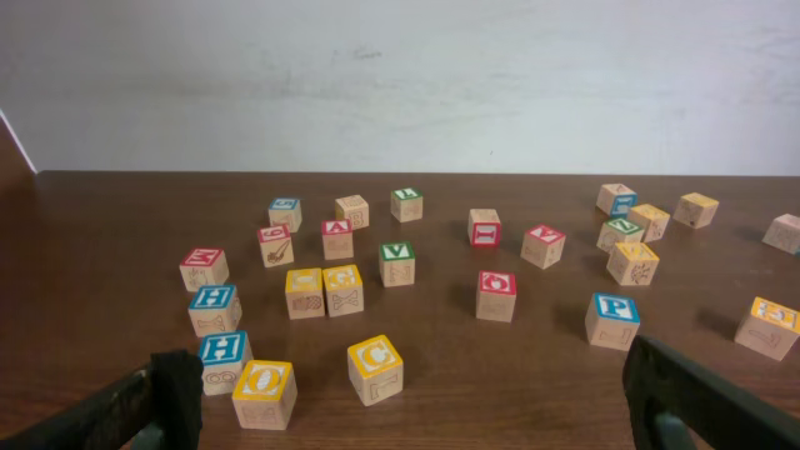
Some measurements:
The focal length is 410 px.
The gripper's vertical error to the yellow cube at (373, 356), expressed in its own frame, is 12.8 centimetres down.
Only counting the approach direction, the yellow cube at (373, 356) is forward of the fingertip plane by 13.7 centimetres.
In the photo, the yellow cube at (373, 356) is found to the left of the gripper.
